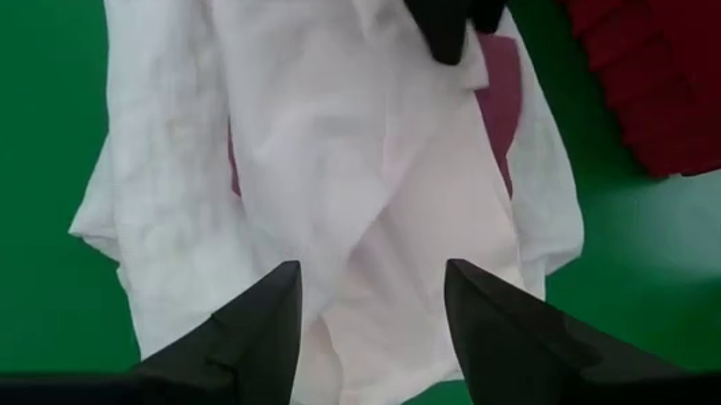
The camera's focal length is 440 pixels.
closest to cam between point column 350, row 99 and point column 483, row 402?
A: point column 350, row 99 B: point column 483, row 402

B

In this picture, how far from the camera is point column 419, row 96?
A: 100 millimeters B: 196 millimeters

B

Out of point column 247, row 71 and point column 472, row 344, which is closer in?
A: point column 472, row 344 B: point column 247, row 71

A

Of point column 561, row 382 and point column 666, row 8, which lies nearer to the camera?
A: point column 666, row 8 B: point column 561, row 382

B

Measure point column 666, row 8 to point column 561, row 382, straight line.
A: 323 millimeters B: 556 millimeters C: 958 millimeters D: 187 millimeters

A

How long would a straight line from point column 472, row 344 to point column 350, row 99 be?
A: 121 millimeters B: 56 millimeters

A

